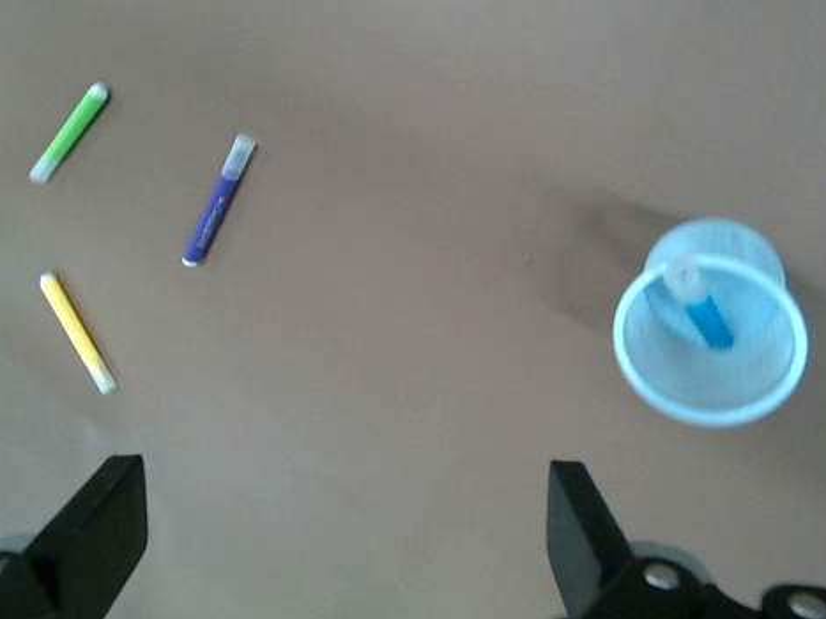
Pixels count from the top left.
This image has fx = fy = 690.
how far ahead of the gripper tips is the slim teal-blue marker near [699, 308] along its axis
Use cm. Roughly is fine.
=> The slim teal-blue marker near [699, 308] lies ahead of the gripper tips, along the gripper axis, by 19 cm.
Is the slim teal-blue marker near [699, 308] rightward of where the gripper currently is? Reply YES or NO.
=> YES.
